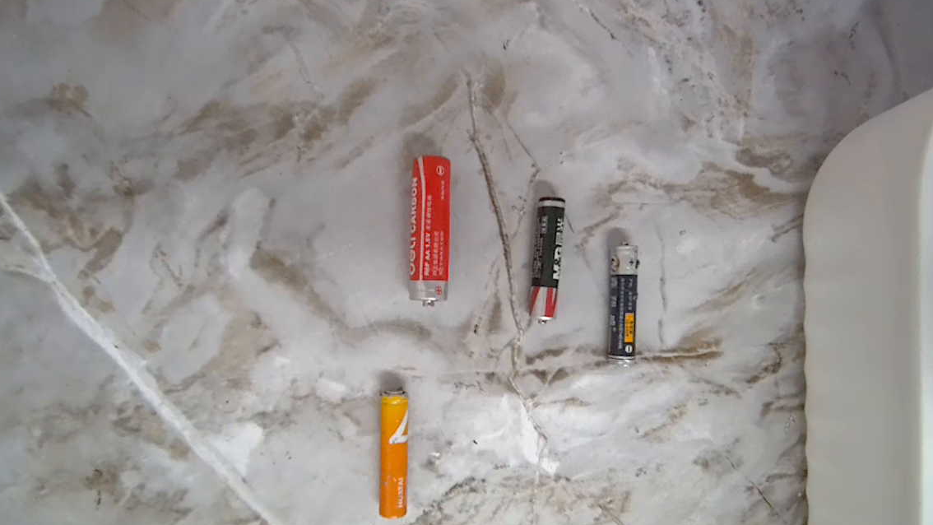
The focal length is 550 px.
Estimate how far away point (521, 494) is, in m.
0.21
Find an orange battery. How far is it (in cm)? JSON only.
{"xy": [392, 405], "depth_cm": 20.1}
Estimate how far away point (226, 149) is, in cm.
19.8
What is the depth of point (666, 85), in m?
0.21
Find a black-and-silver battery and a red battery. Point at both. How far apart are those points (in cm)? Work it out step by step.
Black-and-silver battery: pixel (622, 265), depth ≈ 20.6 cm
Red battery: pixel (430, 172), depth ≈ 19.4 cm
Gap in the image plane ≈ 7.7 cm
Depth gap = 20.6 - 19.4 = 1.2 cm
Total distance = √(gap in the image plane² + depth gap²) = √(7.7² + 1.2²) = 7.8 cm
